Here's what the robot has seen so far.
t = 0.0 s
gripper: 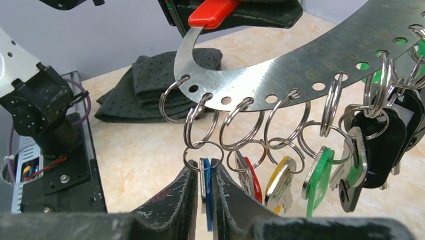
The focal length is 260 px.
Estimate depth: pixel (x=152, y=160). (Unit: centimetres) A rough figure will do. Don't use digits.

Forty-four centimetres

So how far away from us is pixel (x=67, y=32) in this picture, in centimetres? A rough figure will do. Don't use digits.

Sixty-four centimetres

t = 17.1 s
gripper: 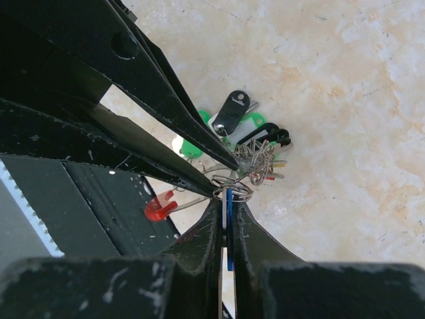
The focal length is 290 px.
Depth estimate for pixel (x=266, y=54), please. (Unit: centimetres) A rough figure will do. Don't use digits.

Twenty-eight centimetres

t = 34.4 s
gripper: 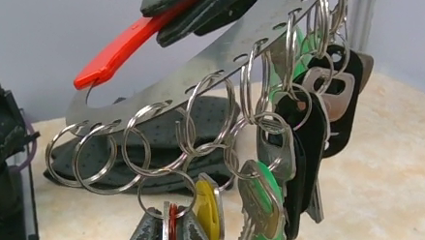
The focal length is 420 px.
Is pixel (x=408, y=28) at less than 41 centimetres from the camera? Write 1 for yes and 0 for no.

0

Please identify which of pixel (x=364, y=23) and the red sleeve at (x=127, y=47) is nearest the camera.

The red sleeve at (x=127, y=47)

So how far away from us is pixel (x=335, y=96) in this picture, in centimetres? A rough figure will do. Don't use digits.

Fifteen centimetres

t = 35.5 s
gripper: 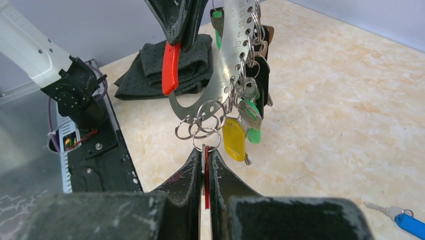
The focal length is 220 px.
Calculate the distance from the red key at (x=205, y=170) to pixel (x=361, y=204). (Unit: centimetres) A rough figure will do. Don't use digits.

Thirty-three centimetres

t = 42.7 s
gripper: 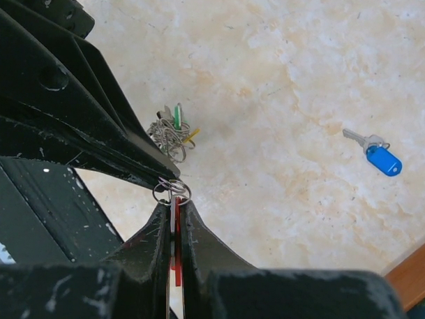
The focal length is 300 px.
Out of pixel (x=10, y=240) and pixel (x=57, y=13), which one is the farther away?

Pixel (x=10, y=240)

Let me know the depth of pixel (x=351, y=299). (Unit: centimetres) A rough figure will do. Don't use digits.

Three centimetres

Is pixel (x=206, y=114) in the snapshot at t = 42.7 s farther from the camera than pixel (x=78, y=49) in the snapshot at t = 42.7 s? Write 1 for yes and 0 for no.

1

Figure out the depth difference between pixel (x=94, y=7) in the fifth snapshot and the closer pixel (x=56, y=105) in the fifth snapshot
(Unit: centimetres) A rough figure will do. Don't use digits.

Twenty-two centimetres

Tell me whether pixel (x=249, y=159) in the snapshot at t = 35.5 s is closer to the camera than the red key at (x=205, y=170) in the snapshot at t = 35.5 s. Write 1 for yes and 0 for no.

0

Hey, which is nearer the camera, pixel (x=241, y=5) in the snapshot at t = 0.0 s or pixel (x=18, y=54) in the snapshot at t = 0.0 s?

Pixel (x=241, y=5) in the snapshot at t = 0.0 s

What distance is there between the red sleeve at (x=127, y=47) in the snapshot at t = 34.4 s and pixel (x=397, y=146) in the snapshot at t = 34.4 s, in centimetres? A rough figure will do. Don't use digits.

Fifty-six centimetres

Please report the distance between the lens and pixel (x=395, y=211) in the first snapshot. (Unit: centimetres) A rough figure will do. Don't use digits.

Thirty-two centimetres

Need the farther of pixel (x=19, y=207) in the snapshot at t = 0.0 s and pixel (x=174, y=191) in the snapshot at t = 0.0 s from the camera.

Pixel (x=19, y=207) in the snapshot at t = 0.0 s

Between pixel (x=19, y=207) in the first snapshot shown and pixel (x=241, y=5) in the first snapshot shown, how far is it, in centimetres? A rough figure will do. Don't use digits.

Forty-four centimetres

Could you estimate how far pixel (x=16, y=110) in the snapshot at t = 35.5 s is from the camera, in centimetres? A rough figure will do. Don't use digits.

Fifty-eight centimetres

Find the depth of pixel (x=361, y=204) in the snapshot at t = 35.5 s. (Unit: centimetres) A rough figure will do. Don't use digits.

Thirty-two centimetres

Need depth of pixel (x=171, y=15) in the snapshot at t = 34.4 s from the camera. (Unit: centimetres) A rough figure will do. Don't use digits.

Eighteen centimetres

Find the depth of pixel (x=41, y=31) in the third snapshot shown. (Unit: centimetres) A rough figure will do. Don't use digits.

Seventy-one centimetres

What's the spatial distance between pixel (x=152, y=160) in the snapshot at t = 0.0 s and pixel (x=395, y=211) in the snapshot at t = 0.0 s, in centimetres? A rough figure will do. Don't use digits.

Thirty-five centimetres

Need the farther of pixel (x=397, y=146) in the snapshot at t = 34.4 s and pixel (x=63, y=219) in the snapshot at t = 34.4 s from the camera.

Pixel (x=397, y=146) in the snapshot at t = 34.4 s

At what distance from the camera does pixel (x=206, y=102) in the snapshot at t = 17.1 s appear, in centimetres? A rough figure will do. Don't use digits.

Twenty-nine centimetres

